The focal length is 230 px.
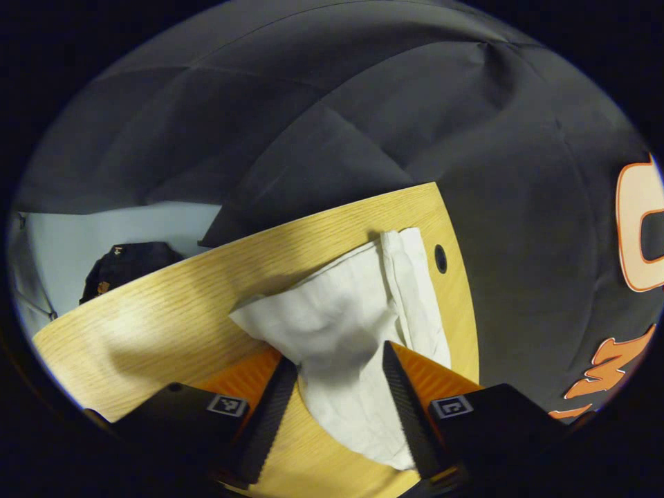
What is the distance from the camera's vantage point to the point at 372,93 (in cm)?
27.3

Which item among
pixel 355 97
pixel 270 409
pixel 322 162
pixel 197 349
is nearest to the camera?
pixel 270 409

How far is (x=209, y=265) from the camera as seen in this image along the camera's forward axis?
0.117 m

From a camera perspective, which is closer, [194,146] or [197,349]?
[197,349]

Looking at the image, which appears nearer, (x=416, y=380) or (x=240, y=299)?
(x=416, y=380)

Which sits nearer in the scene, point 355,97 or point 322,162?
point 355,97

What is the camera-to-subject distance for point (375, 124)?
1.093ft

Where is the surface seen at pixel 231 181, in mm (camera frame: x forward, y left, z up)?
(464, 239, 181)

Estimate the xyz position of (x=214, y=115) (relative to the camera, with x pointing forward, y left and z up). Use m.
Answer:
(0.276, 0.205, 0.263)

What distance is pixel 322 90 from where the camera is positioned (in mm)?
272

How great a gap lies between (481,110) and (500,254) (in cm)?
30.8

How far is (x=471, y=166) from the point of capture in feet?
1.031

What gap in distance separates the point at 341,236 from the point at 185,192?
0.513 m

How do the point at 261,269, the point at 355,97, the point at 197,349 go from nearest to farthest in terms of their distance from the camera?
the point at 197,349 → the point at 261,269 → the point at 355,97

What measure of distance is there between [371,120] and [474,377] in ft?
2.588

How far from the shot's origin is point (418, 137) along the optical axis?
1.109ft

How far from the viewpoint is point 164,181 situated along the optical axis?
0.400 meters

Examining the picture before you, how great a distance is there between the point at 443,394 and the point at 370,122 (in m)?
0.419

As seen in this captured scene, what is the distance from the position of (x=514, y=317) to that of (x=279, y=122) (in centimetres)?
65.8

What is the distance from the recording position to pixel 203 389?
0.206ft

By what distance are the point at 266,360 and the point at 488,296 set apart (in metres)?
0.482

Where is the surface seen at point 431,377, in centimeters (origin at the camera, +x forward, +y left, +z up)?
(8.0, -4.7, -6.9)

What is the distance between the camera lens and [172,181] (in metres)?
0.414
